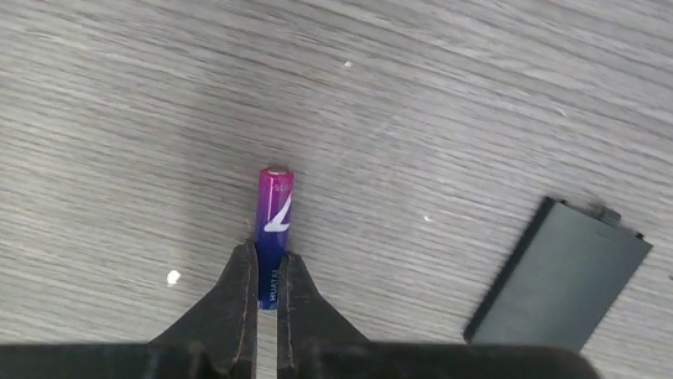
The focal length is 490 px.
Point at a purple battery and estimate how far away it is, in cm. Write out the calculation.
Pixel: (274, 200)
Opposite edges: (262, 309), (278, 167)
Apparent size = √((278 − 262)² + (309 − 167)²) = 143 px
True size ≈ 4.4 cm
Depth = focal length × true size ÷ apparent size = 490 × 4.4 ÷ 143 = 15.1 cm
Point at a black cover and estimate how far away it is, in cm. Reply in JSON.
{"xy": [559, 274], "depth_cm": 15.3}
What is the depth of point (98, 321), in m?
0.157
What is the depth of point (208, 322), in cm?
9.0
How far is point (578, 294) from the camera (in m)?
0.155
